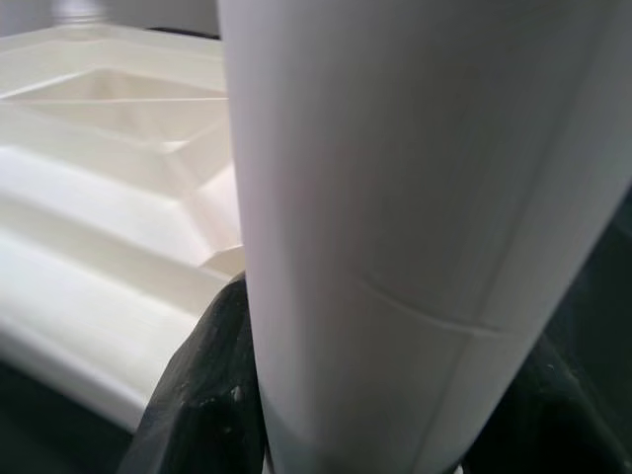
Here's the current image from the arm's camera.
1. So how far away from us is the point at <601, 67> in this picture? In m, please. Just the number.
0.040
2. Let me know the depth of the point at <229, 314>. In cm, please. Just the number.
6.5
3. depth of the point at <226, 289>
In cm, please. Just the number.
7.0
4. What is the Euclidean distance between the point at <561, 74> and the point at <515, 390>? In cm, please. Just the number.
4.2
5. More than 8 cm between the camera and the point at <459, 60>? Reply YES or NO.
NO
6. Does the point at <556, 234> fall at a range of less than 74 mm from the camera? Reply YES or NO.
YES
